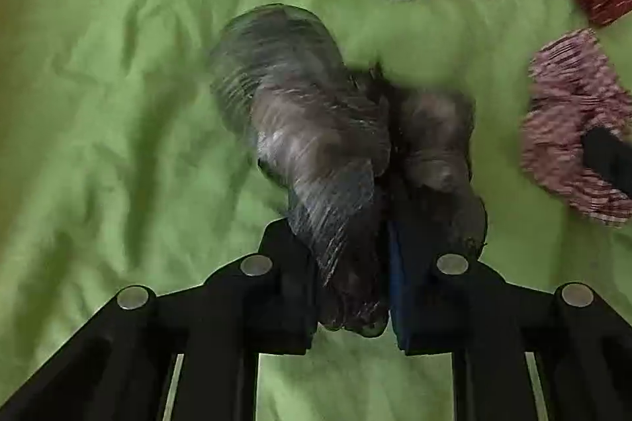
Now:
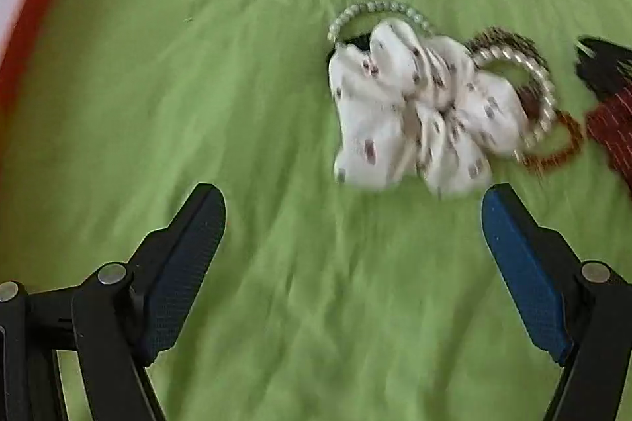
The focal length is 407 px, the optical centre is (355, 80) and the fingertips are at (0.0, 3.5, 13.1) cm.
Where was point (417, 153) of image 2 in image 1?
out of view
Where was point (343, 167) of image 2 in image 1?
out of view
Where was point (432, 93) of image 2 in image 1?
out of view
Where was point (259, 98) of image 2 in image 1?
out of view
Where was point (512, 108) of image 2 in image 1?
out of view
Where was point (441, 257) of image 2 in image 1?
[400, 51]
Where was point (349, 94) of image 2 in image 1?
out of view
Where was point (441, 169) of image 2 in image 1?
out of view
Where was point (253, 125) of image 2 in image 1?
out of view
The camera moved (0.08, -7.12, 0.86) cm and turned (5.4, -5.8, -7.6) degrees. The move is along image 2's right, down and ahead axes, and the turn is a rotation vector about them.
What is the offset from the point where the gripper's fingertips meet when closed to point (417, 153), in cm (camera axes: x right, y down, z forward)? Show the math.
In image 1: out of view, so can't triangulate
Depth ≈ 17.3 cm
Right of the camera = (x − centre x) × depth / focal length = (417 − 355) × 17.3 / 407 = 2.6 cm
Down from the camera = (y − centre y) × depth / focal length = (153 − 80) × 17.3 / 407 = 3.1 cm
From the fingertips = (right, down, depth) − fingertips = (2.6, 3.1, 17.3) − (0.0, 3.5, 13.1) = (2.6, -0.4, 4.2) cm
Between the fingers? no
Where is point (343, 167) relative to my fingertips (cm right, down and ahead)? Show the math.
In image 1: out of view, so can't triangulate
Depth ≈ 16.8 cm
Right of the camera = (x − centre x) × depth / focal length = (343 − 355) × 16.8 / 407 = -0.5 cm
Down from the camera = (y − centre y) × depth / focal length = (167 − 80) × 16.8 / 407 = 3.6 cm
From the fingertips = (right, down, depth) − fingertips = (-0.5, 3.6, 16.8) − (0.0, 3.5, 13.1) = (-0.5, 0.1, 3.7) cm
Between the fingers? no
